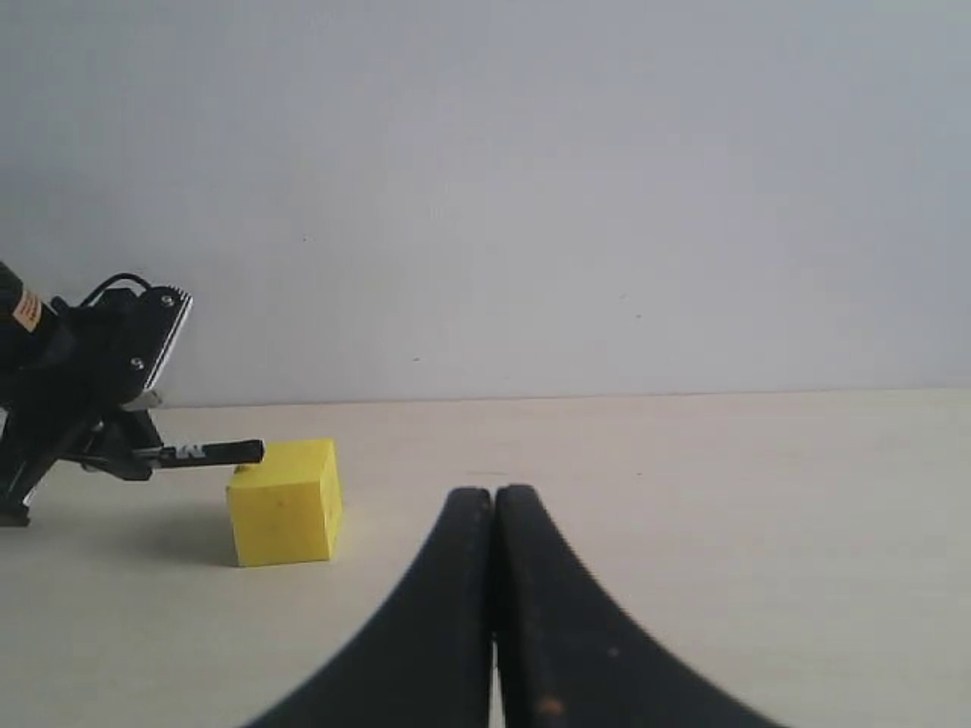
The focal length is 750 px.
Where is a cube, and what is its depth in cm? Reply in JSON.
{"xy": [284, 502], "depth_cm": 45.0}
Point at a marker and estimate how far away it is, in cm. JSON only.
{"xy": [205, 452], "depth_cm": 45.6}
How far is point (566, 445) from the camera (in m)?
0.606
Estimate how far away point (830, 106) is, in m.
0.623
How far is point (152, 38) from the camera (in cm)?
61.5
